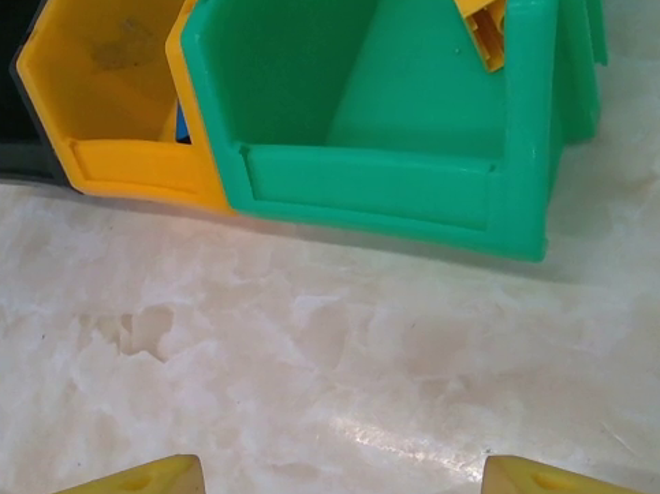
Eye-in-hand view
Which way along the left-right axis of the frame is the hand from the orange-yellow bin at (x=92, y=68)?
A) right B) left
A
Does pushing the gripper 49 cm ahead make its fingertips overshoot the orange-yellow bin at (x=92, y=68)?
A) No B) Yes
B
